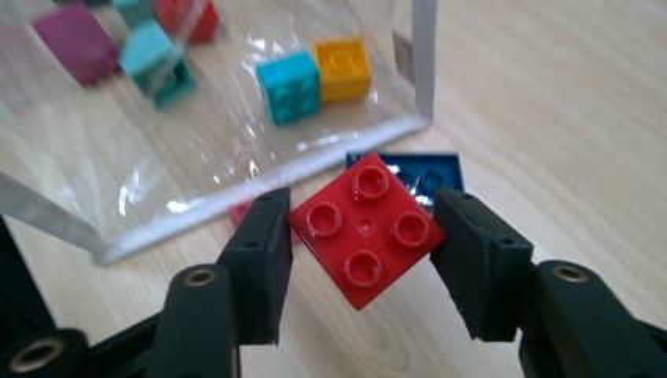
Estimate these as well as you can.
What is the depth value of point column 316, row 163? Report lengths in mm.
196
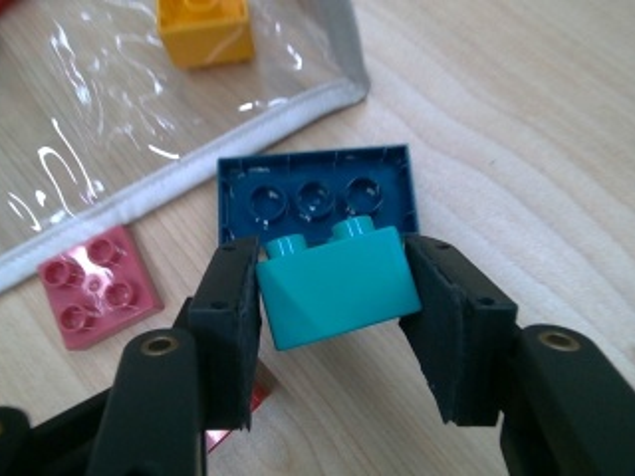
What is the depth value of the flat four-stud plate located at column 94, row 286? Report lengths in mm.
137
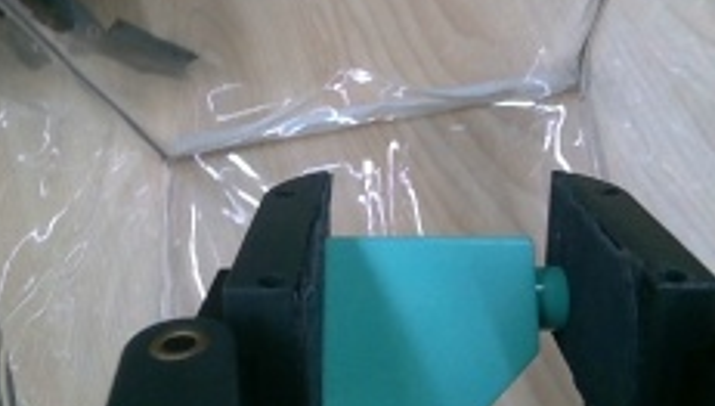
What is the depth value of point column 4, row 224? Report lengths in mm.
320
